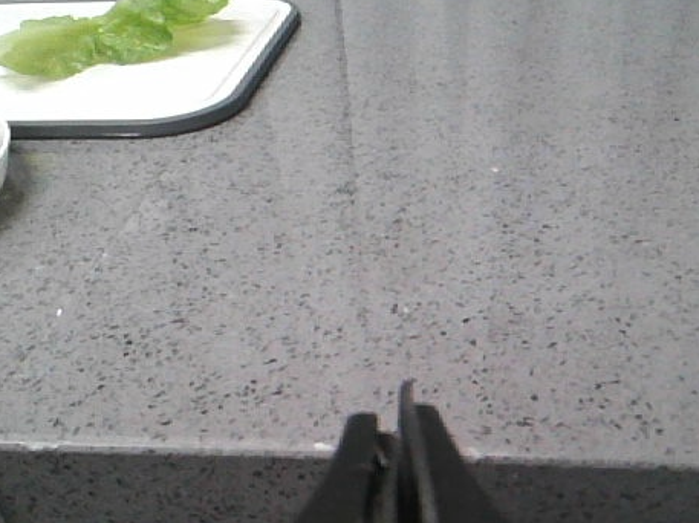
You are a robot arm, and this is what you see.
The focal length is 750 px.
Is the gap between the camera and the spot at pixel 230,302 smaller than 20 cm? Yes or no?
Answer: no
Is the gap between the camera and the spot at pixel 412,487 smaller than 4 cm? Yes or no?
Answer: no
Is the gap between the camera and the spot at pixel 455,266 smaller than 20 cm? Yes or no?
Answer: no
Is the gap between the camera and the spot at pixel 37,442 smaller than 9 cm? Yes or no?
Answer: no
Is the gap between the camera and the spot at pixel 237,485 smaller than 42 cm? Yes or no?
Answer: yes
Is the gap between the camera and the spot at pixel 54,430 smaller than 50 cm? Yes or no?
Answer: yes
